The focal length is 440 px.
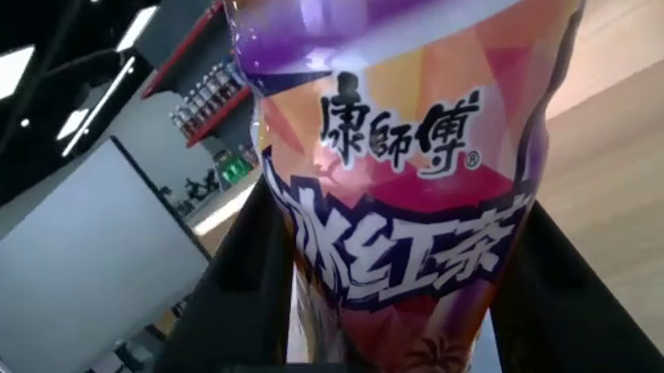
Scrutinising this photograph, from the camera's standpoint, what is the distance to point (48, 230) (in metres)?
0.802

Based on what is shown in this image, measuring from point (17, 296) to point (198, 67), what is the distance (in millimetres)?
1571

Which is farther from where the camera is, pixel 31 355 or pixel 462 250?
pixel 31 355

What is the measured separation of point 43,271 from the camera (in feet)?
2.728

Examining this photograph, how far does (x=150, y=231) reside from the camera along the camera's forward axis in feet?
2.457

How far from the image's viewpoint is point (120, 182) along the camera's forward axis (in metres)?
0.743

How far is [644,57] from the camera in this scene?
0.445 metres

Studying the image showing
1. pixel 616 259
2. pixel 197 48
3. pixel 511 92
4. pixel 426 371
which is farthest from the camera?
pixel 197 48

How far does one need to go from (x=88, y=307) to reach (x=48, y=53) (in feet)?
13.452

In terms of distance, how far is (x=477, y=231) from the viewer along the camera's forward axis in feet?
0.239

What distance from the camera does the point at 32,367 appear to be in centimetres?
92.1

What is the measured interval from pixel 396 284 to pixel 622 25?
1.636 feet

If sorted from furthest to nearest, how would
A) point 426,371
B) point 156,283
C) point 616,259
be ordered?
point 156,283
point 616,259
point 426,371

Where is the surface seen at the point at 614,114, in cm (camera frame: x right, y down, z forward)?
(30.0, -7.6, 44.5)

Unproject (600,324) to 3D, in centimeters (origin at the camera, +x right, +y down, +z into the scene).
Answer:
(4.4, 2.3, 6.9)

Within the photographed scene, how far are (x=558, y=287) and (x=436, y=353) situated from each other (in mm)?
28

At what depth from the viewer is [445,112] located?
0.061m

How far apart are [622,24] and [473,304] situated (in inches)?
19.16

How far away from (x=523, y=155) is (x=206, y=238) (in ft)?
2.359

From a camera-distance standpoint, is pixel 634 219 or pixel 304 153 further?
pixel 634 219

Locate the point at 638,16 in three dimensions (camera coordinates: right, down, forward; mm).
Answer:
(315, -175, 426)

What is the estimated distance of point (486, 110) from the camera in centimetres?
6.1

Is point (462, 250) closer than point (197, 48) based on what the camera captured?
Yes
